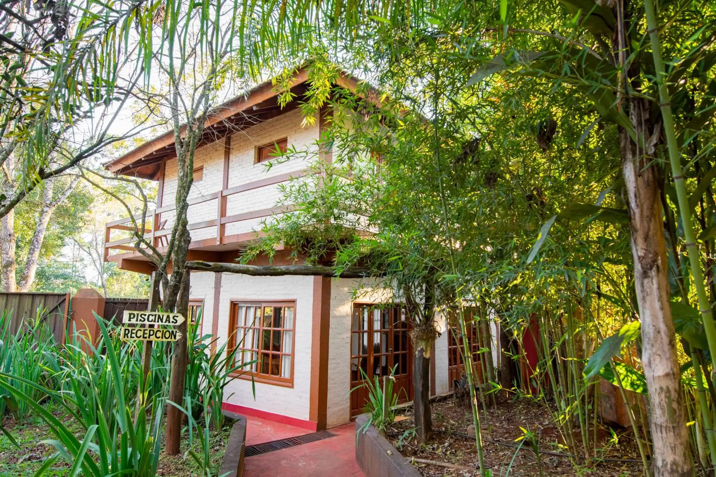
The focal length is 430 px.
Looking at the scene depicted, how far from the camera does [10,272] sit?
9.70 metres

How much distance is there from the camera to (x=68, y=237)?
14844 mm

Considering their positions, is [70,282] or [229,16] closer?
[229,16]

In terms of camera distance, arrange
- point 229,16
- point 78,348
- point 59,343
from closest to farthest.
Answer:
1. point 229,16
2. point 78,348
3. point 59,343

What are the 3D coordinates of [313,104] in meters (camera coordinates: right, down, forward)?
(-0.32, -0.97, 3.09)

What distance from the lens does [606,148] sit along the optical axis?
67.3 inches

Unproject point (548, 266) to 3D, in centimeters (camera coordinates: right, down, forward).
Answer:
(65, 9, 146)

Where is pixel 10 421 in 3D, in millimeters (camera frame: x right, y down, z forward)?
(-2665, 1406, 3268)

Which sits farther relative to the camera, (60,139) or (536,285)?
(60,139)

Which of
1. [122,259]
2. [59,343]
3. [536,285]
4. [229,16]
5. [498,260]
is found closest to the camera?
[229,16]

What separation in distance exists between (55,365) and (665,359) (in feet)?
11.7

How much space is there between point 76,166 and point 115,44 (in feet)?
4.55

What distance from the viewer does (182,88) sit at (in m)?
3.66

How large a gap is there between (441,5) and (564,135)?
96 cm

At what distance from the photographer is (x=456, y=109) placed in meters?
2.13

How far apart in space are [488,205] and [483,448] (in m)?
2.22

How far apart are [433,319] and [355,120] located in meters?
1.93

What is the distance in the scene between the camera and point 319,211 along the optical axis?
3.99 m

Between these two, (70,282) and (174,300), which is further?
(70,282)

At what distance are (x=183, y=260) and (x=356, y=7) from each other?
227cm

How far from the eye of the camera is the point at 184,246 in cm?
304

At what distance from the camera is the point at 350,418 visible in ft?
18.5

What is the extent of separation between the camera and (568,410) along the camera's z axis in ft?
8.25
